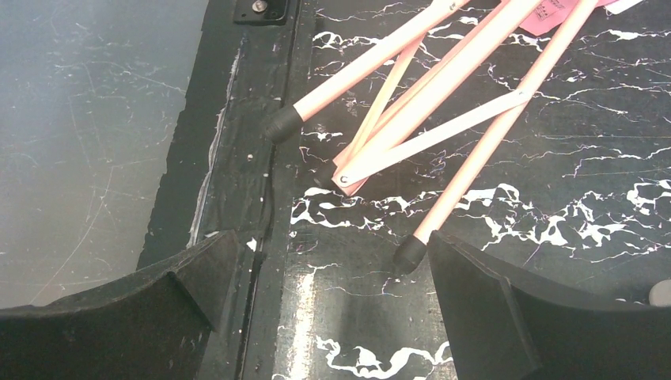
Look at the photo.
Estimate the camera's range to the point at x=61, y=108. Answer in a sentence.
The camera's distance to the point at x=61, y=108 comes out to 42.7 cm.

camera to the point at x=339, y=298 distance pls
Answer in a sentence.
Relative to the camera, the point at x=339, y=298 sits at a depth of 30.5 cm.

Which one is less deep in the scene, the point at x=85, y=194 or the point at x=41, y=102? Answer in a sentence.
Between the point at x=85, y=194 and the point at x=41, y=102, the one that comes first in depth is the point at x=85, y=194.

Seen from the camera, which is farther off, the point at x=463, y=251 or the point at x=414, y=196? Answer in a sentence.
Seen from the camera, of the point at x=463, y=251 and the point at x=414, y=196 the further one is the point at x=414, y=196.

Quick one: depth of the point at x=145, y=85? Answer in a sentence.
Seen from the camera, the point at x=145, y=85 lies at a depth of 42.2 cm.

